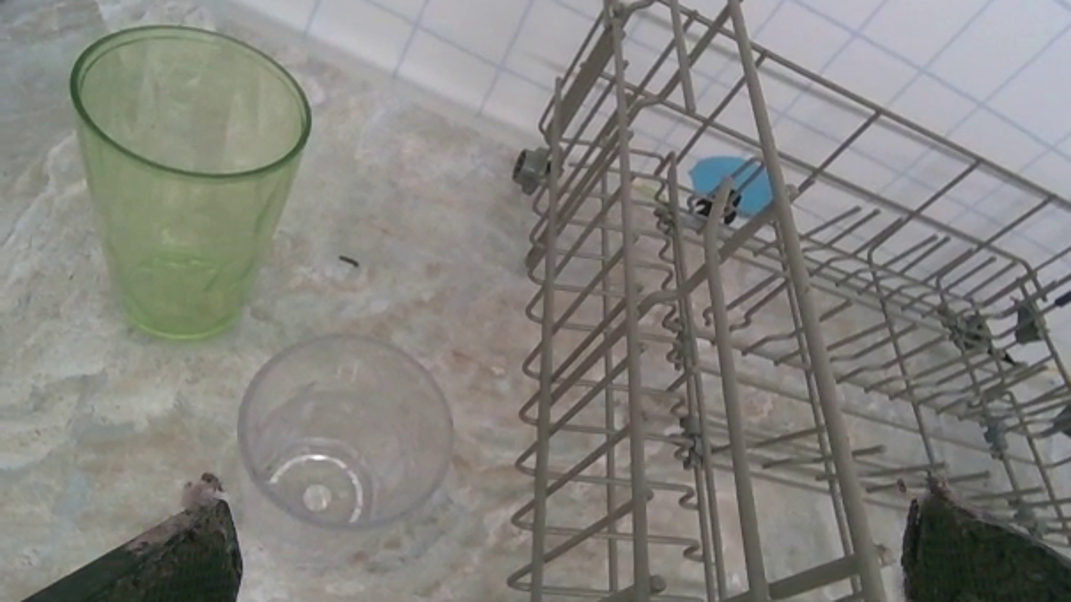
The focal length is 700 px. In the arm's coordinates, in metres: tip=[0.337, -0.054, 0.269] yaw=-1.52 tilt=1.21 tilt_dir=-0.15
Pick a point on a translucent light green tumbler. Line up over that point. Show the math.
Translucent light green tumbler: pixel (195, 123)
Spot straight below the gripper: below the image
Gap right in the image ≈ -0.106 m
Gap up in the image ≈ 0.223 m
Image right, in the arm's axes = (cos(yaw), sin(yaw)) = (cos(-1.52), sin(-1.52)) = (0.051, -0.999)
Image up, in the arm's axes = (-sin(yaw), cos(yaw)) = (0.999, 0.051)
Move = gap right × image right + gap up × image up = -0.106 × (0.051, -0.999) + 0.223 × (0.999, 0.051) = (0.217, 0.117) m
Target = tip + move = (0.337, -0.054) + (0.217, 0.117) = (0.554, 0.063) m
Length of the move = √(0.217² + 0.117²) = 0.247 m
Lined up before moving (within 0.02 m)? 0.247 ≥ 0.02, so no
